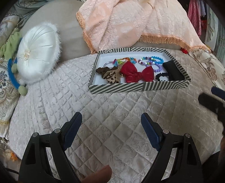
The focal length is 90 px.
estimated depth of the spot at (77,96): 10.2 in.
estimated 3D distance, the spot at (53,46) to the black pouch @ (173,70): 21.5 in.
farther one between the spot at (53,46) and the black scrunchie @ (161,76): The spot at (53,46).
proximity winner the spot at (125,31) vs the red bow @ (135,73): The red bow @ (135,73).
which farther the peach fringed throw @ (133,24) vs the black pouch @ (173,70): The peach fringed throw.
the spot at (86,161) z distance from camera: 5.2 in.
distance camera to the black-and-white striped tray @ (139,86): 8.7 in.
